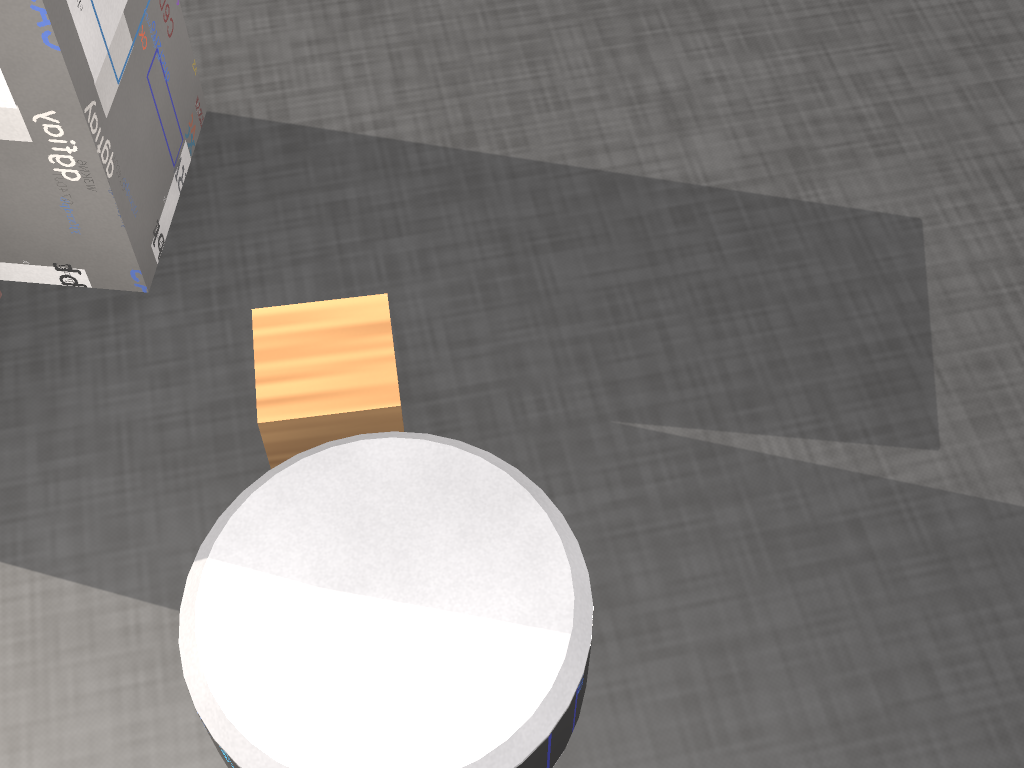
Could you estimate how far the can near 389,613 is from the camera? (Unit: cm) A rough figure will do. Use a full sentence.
The scene depth at the can near 389,613 is 28 cm.
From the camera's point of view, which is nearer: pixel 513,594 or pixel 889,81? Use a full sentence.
Between pixel 889,81 and pixel 513,594, the nearer to the camera turns out to be pixel 513,594.
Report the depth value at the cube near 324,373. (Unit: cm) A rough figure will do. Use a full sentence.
The cube near 324,373 has a depth from the camera of 31 cm.
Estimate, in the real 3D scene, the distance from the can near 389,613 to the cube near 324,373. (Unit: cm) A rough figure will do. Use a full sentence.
The distance of the can near 389,613 from the cube near 324,373 is about 6 cm.
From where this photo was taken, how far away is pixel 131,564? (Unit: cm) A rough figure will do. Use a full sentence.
From the lens, pixel 131,564 is about 32 cm away.
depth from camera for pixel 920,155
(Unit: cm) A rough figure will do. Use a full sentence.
In this image, the depth of pixel 920,155 is roughly 39 cm.
